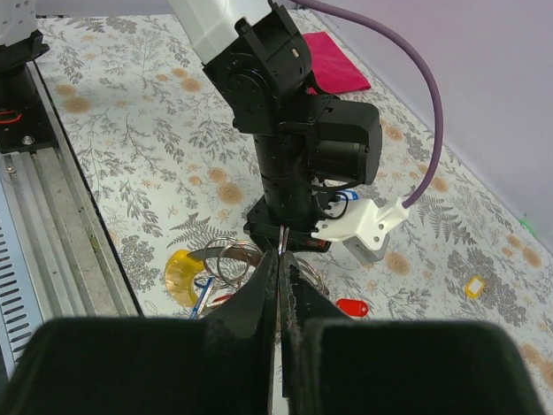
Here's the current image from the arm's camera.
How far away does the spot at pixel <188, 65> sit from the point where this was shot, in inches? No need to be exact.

27 inches.

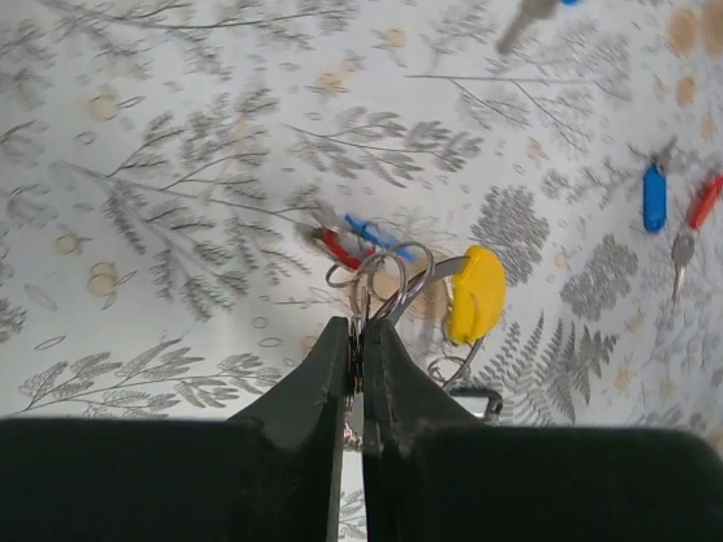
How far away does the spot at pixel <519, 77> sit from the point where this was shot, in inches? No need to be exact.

11 inches.

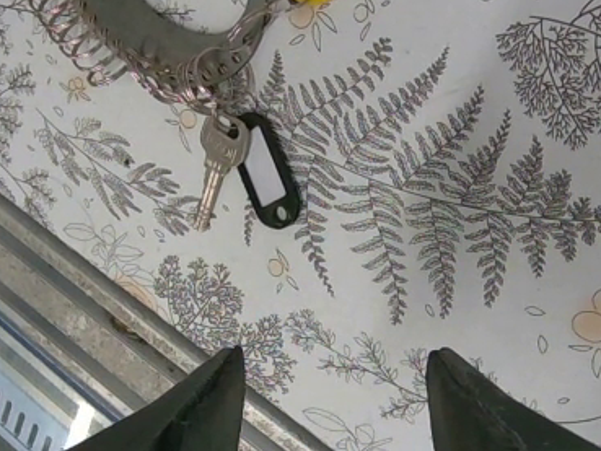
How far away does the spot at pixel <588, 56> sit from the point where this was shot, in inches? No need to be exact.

8 inches.

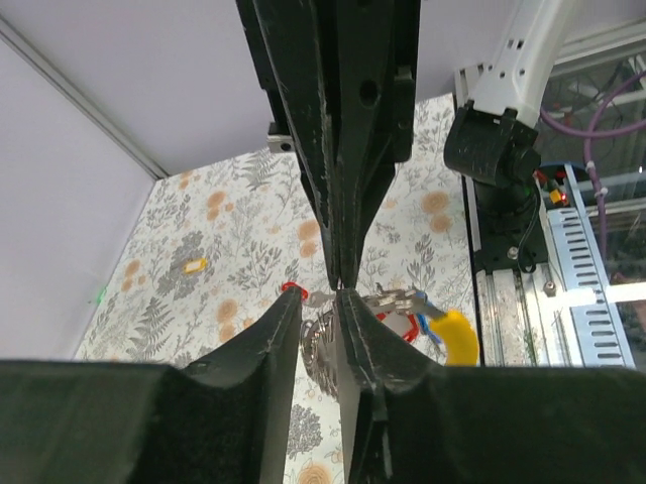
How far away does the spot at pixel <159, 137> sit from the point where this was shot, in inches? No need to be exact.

36 inches.

